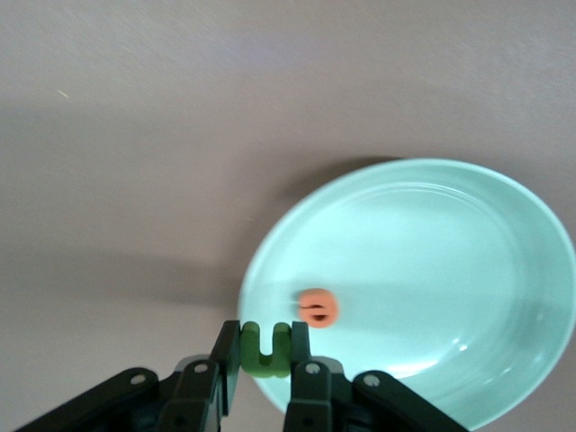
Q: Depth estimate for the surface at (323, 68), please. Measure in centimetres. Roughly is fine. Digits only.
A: 19
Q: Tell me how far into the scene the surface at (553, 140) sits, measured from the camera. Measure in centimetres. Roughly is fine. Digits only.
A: 20
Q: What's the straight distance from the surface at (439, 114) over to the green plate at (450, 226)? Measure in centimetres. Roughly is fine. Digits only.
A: 7
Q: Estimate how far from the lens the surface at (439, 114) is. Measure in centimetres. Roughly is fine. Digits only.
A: 19
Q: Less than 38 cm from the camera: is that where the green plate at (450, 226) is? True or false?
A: true
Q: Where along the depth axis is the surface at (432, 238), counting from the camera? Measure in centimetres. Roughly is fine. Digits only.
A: 21
